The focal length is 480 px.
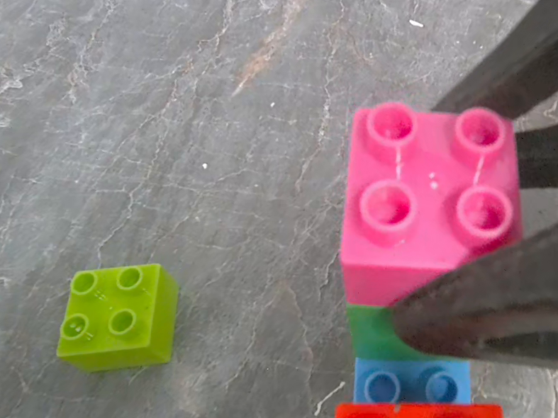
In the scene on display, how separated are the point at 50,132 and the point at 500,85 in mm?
249

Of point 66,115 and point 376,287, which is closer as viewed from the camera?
point 376,287

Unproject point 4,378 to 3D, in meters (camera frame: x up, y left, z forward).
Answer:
(-0.062, 0.099, 0.217)

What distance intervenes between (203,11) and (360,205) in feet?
0.86

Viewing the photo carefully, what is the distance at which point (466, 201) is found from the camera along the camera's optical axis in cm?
7.6

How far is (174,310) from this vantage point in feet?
0.70

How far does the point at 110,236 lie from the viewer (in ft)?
0.79

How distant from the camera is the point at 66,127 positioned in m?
0.28

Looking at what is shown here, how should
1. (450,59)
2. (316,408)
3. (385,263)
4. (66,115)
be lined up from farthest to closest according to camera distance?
(66,115) → (450,59) → (316,408) → (385,263)

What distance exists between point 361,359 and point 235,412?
0.09 m

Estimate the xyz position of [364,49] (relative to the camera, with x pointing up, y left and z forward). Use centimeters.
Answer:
(8.5, -5.0, 27.5)

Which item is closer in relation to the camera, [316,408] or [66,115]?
[316,408]

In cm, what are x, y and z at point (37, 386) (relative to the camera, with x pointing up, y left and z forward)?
(-6.4, 8.7, 21.2)

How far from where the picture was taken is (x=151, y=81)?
11.40 inches

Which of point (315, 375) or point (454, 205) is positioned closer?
point (454, 205)

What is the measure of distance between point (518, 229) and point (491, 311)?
17 mm

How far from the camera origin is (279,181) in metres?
0.24

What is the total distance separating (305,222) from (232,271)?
0.04 meters

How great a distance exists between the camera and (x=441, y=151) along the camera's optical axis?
8.5cm

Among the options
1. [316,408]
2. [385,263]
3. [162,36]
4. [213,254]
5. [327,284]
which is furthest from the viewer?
[162,36]

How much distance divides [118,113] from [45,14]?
3.71 inches

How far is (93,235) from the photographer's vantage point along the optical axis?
24.4 centimetres

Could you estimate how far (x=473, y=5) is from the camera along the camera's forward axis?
0.28m
